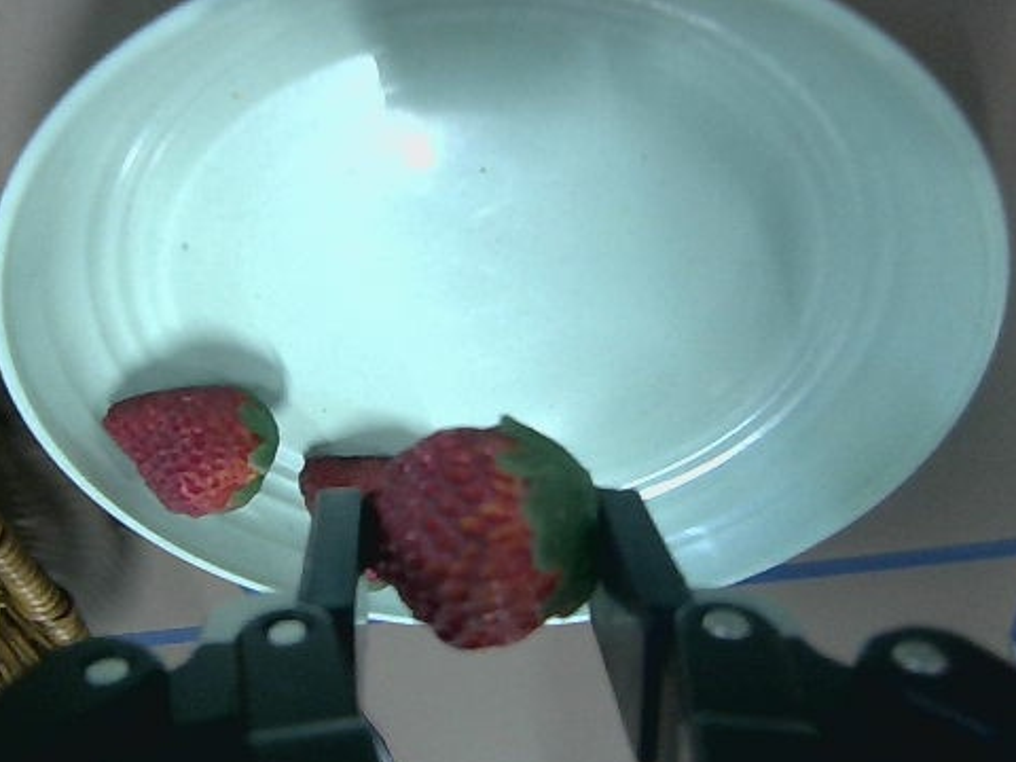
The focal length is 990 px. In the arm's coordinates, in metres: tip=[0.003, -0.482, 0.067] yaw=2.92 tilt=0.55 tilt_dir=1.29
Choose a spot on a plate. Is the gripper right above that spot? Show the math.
Plate: pixel (608, 187)
Spot straight below the gripper: (479, 268)
Error right in the image ~ 0.024 m
Error up in the image ~ 0.021 m
Image right, in the arm's axes = (cos(yaw), sin(yaw)) = (cos(2.92), sin(2.92)) = (-0.976, 0.220)
Image up, in the arm's axes = (-sin(yaw), cos(yaw)) = (-0.220, -0.976)
Move = error right * image right + error up * image up = 0.024 * (-0.976, 0.220) + 0.021 * (-0.220, -0.976) = (-0.028, -0.015) m
Goal = tip + move = (0.003, -0.482) + (-0.028, -0.015) = (-0.025, -0.497) m
Distance to move = sqrt((-0.028)**2 + (-0.015)**2) = 0.032 m
Lined up (within 0.02 m)? 0.032 >= 0.02, so no
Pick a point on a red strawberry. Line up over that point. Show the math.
Red strawberry: pixel (197, 441)
Spot straight below the gripper: (479, 268)
Error right in the image ~ -0.061 m
Error up in the image ~ -0.033 m
Image right, in the arm's axes = (cos(yaw), sin(yaw)) = (cos(2.92), sin(2.92)) = (-0.976, 0.220)
Image up, in the arm's axes = (-sin(yaw), cos(yaw)) = (-0.220, -0.976)
Move = error right * image right + error up * image up = -0.061 * (-0.976, 0.220) + (-0.033) * (-0.220, -0.976) = (0.067, 0.019) m
Goal = tip + move = (0.003, -0.482) + (0.067, 0.019) = (0.070, -0.463) m
Distance to move = sqrt(0.067**2 + 0.019**2) = 0.070 m
Lined up before the move (within 0.02 m)? 0.070 >= 0.02, so no
